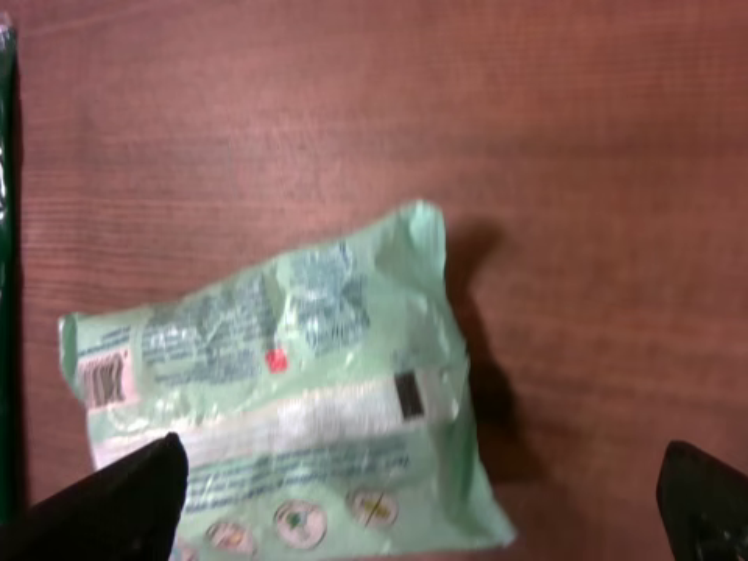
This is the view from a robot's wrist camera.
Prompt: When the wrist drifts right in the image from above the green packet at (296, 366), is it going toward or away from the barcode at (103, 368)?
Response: away from

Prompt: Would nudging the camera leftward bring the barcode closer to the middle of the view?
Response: yes

